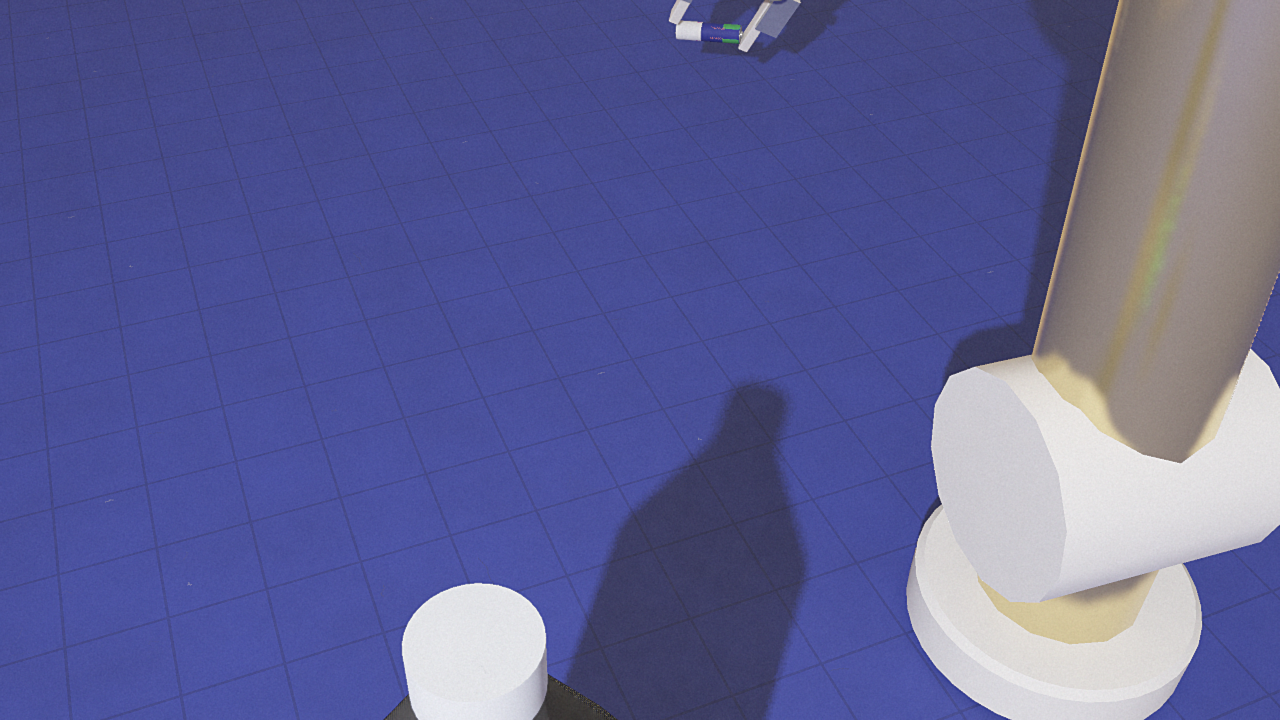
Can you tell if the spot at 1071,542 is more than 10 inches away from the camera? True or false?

True

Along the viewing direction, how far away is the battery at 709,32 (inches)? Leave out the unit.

37.5

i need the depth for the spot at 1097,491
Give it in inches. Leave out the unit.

20.1

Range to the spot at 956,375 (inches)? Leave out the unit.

22.4

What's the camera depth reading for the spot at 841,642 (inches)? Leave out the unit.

25.1

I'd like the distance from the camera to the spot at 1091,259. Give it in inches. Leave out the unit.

19.1

